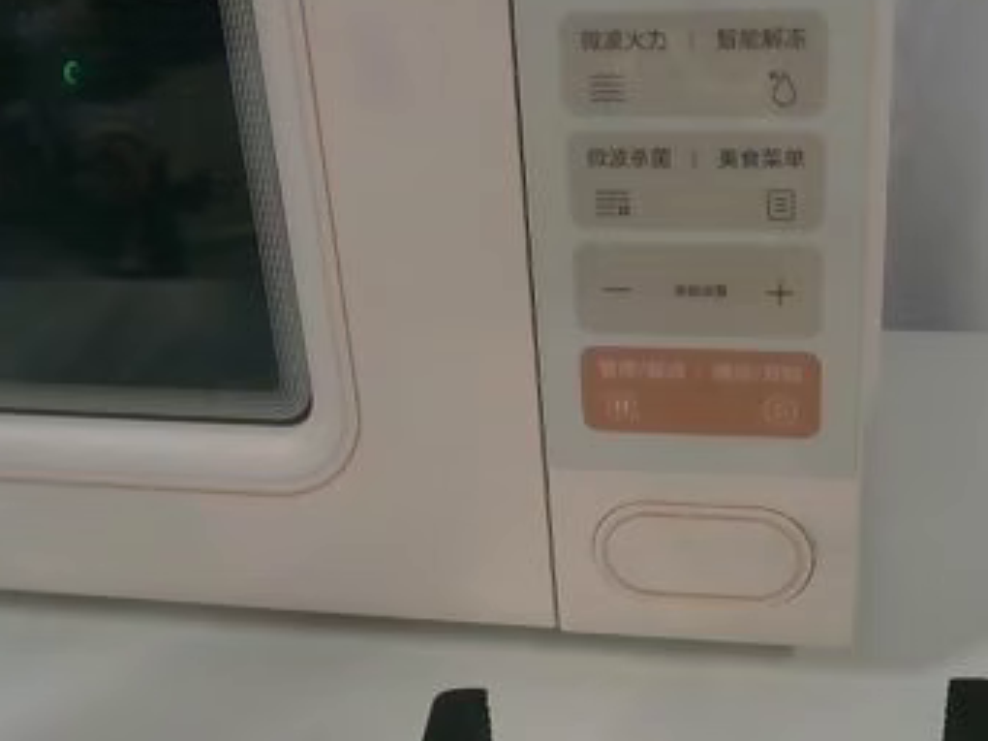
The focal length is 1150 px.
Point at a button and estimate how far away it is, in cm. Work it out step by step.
Location: (669, 550)
Endpoints: (596, 547), (811, 556)
Apparent size = sqrt((811 - 596)^2 + (556 - 547)^2) = 215 px
Physical size ≈ 5.6 cm
Distance from the camera = focal length * physical size / apparent size = 1150 * 5.6 / 215 = 30.0 cm
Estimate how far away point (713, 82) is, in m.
0.251
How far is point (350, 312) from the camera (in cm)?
28.8
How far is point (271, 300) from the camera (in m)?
0.294
